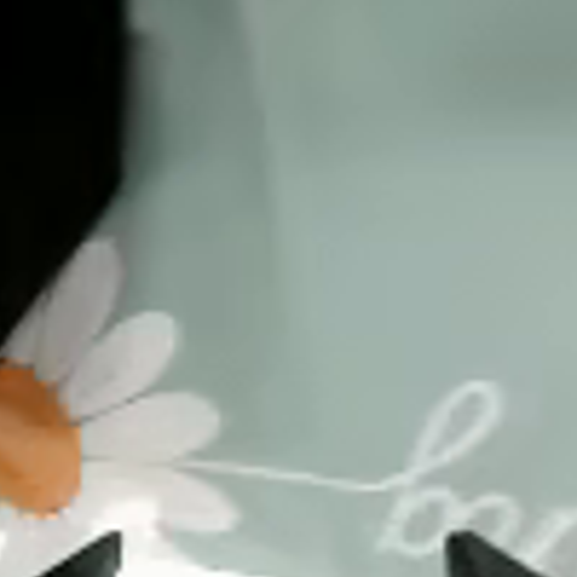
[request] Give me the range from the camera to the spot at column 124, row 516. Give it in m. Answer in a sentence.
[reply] The z-distance from the camera to the spot at column 124, row 516 is 0.302 meters.
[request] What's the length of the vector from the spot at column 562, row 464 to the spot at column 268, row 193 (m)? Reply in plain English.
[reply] Straight-line distance, the spot at column 562, row 464 to the spot at column 268, row 193: 0.074 meters.
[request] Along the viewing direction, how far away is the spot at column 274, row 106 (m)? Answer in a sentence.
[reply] Seen from the camera, the spot at column 274, row 106 lies at a depth of 0.246 meters.
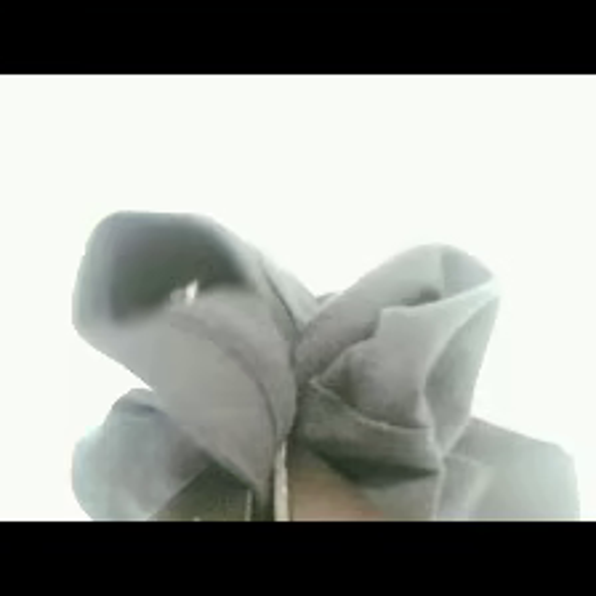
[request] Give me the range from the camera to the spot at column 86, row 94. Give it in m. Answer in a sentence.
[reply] The z-distance from the camera to the spot at column 86, row 94 is 0.459 meters.
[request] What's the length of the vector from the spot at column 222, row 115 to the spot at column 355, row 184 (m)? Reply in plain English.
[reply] Straight-line distance, the spot at column 222, row 115 to the spot at column 355, row 184: 0.110 meters.
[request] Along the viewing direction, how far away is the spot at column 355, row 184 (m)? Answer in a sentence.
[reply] Seen from the camera, the spot at column 355, row 184 lies at a depth of 0.418 meters.
